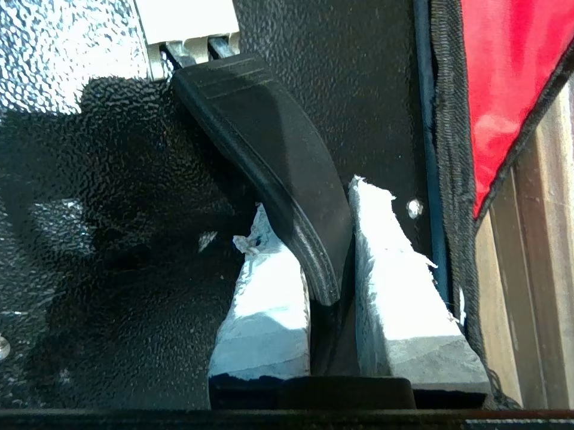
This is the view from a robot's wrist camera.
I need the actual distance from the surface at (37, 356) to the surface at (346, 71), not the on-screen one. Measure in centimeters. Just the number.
16.0
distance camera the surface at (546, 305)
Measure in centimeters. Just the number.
36.4
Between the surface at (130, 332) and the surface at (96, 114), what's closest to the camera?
surface at (96, 114)
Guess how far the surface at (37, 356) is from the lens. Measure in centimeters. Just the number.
13.7
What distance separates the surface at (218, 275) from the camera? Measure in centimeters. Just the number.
15.6
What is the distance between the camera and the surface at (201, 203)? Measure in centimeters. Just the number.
14.9
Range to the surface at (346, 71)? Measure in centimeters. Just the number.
16.1
